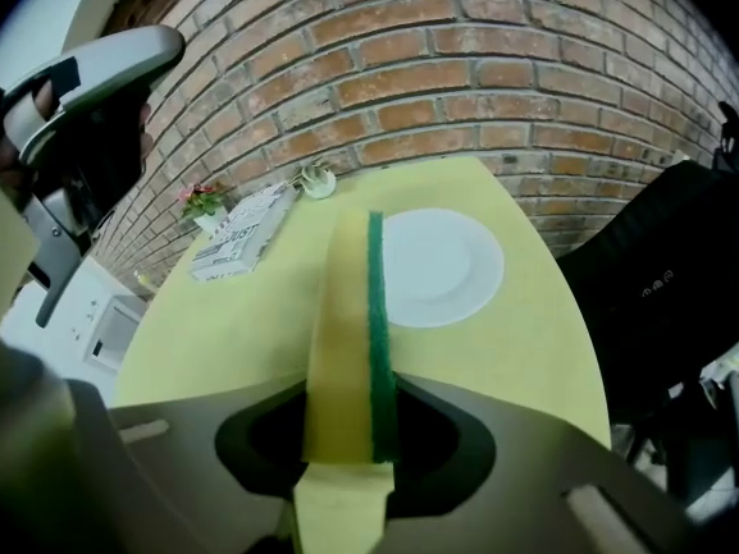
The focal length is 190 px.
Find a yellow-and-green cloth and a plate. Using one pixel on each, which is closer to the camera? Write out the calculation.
Yellow-and-green cloth: at (349, 329), depth: about 10.4 cm
Plate: at (443, 266), depth: about 18.0 cm
Comparison: 10.4 < 18.0
Answer: yellow-and-green cloth
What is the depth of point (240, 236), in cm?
29.5
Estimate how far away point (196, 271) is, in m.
0.306
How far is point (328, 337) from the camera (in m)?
0.102
